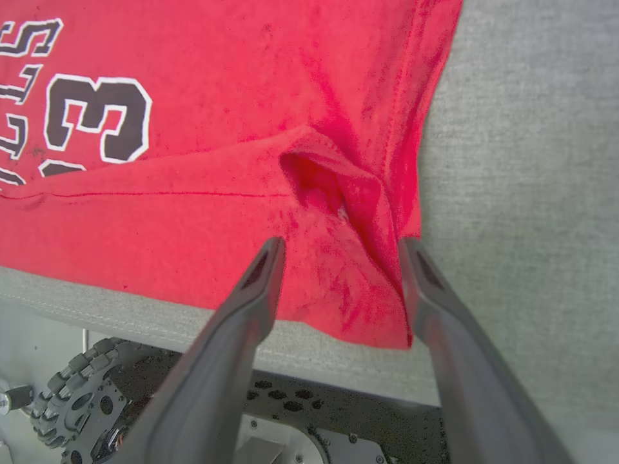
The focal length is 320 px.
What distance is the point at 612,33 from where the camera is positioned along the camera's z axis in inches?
3.67

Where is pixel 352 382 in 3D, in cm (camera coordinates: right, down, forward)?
(1.9, 6.5, 13.6)

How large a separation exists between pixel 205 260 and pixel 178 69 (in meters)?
0.093

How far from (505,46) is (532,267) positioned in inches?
3.16

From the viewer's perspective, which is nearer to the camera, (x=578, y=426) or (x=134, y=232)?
(x=578, y=426)

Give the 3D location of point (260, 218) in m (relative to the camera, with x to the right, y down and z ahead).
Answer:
(-0.022, -0.006, 0.143)

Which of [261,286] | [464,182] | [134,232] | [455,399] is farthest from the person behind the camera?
[134,232]

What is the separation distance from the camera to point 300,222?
0.439 feet

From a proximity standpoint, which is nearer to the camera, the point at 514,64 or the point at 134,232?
the point at 514,64

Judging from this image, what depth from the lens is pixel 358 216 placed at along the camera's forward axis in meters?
0.126

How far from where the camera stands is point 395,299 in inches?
4.75

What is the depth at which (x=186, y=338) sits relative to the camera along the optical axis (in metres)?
0.175

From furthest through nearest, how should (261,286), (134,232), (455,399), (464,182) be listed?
(134,232)
(464,182)
(261,286)
(455,399)

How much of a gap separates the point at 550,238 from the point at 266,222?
0.110 meters

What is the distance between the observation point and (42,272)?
21.1 centimetres

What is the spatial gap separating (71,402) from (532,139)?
0.549m

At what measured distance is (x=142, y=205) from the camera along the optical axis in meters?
0.167

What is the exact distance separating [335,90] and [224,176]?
0.062 m

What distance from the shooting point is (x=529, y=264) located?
0.106 m

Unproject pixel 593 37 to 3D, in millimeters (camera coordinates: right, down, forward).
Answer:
(97, -67, 95)

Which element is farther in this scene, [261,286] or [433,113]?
[433,113]

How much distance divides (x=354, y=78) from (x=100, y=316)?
0.200m

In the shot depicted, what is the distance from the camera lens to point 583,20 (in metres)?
0.096
